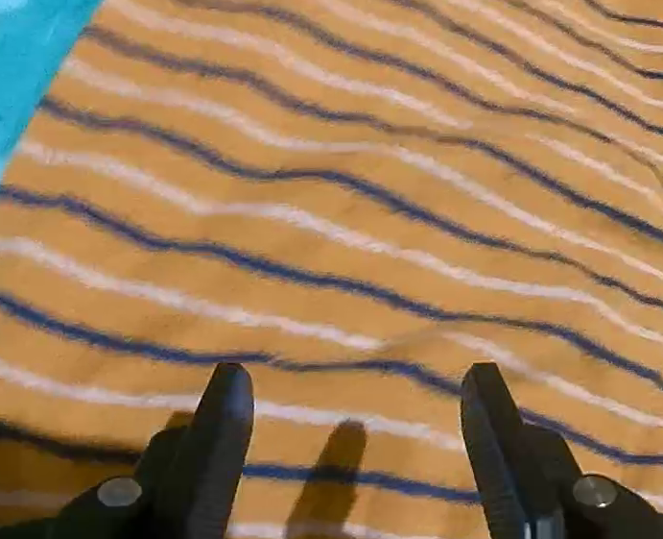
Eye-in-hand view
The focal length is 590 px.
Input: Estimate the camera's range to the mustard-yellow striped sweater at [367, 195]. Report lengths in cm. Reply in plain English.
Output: The distance from the camera to the mustard-yellow striped sweater at [367, 195] is 23.7 cm.
